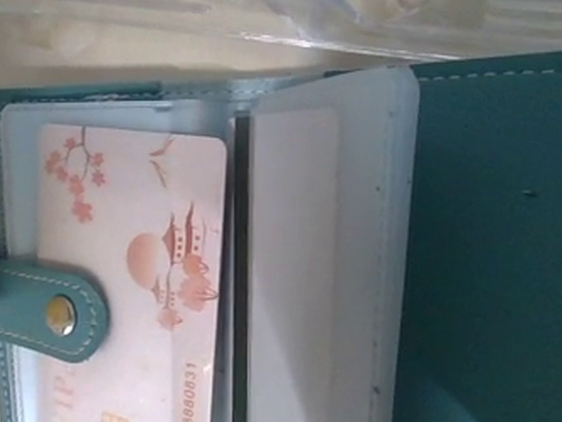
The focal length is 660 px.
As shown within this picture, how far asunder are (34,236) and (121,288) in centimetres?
2.9

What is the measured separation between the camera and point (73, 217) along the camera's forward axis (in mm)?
155

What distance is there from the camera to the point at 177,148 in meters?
0.141

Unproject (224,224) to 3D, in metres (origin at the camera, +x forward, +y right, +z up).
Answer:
(0.138, -0.012, -0.003)

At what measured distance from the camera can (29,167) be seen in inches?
6.31

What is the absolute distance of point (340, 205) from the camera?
92mm

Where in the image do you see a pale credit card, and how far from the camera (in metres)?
(135, 335), 0.150 metres

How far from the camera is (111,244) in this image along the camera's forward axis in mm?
151

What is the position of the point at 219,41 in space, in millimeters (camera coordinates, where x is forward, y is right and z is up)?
(149, -14, 38)

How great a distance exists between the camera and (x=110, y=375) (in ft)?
0.507

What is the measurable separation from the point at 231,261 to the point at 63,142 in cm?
5.2

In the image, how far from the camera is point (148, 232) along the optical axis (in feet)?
0.479

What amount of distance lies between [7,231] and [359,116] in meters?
0.112

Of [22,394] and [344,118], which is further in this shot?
[22,394]

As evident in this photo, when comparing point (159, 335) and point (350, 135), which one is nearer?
point (350, 135)

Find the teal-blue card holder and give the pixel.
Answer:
(519, 266)

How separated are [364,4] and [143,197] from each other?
0.201ft

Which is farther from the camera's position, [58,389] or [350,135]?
[58,389]

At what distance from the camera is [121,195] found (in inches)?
5.84
